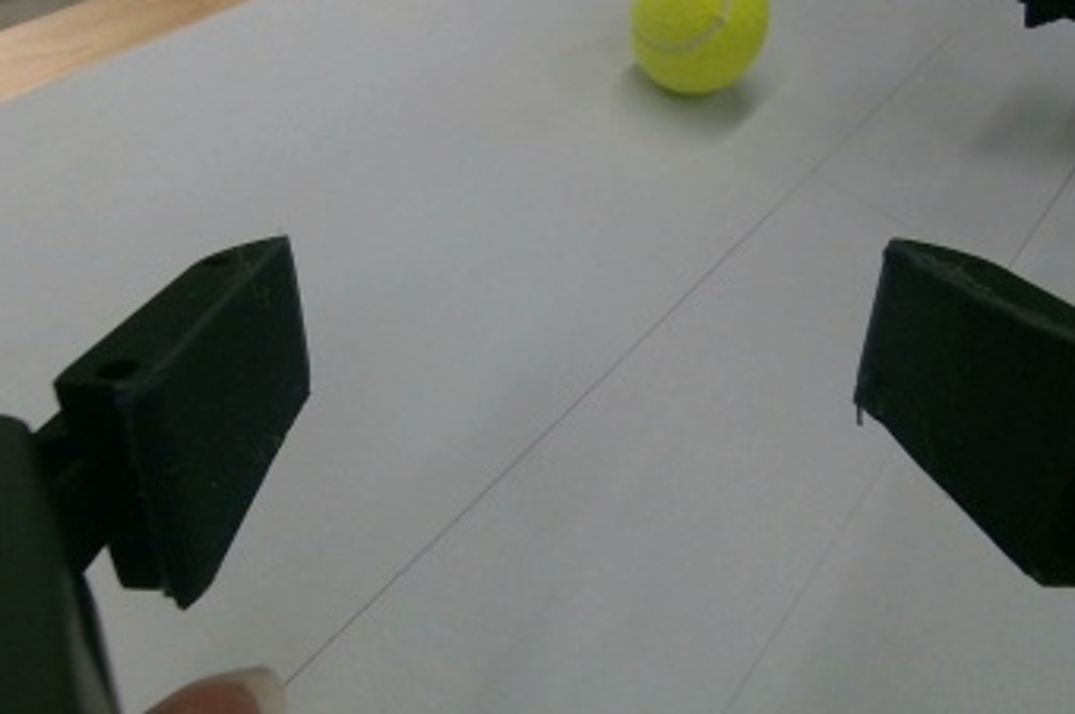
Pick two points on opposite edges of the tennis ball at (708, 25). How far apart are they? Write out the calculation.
True size ≈ 6.1 cm
Edge pixels: (633, 25), (766, 25)
Size in the image = 766 - 633 = 133 px
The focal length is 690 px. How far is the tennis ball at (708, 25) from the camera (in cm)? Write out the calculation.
Depth = focal length · true size / size in the image = 690 · 6.1 / 133 = 31.6 cm
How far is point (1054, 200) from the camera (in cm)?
32.3
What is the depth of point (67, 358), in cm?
23.4
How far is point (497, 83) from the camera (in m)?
0.35
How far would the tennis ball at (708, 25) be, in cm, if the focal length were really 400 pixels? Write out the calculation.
Depth = focal length · true size / size in the image = 400 · 6.1 / 133 = 18.3 cm
